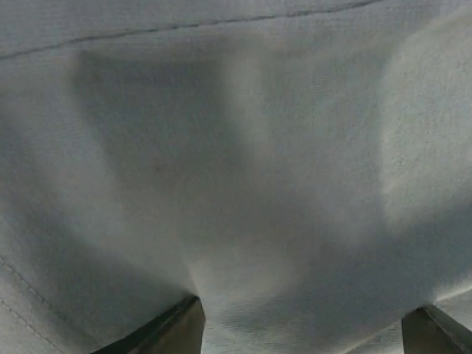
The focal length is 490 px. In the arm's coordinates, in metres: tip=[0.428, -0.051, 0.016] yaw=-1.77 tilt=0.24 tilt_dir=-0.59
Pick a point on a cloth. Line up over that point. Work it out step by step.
Cloth: pixel (323, 142)
Going straight down, the gripper lands at: (296, 291)
Gap right in the picture ≈ 0.008 m
Gap up in the picture ≈ 0.052 m
Picture right, in the arm's axes = (cos(yaw), sin(yaw)) = (cos(-1.77), sin(-1.77)) = (-0.198, -0.980)
Picture up, in the arm's axes = (-sin(yaw), cos(yaw)) = (0.980, -0.198)
Move = gap right × picture right + gap up × picture up = 0.008 × (-0.198, -0.980) + 0.052 × (0.980, -0.198) = (0.049, -0.018) m
New position = tip + move = (0.428, -0.051) + (0.049, -0.018) = (0.477, -0.069) m
Length of the move = √(0.049² + (-0.018)²) = 0.052 m
Lined up already (within 0.02 m)? 0.052 ≥ 0.02, so no
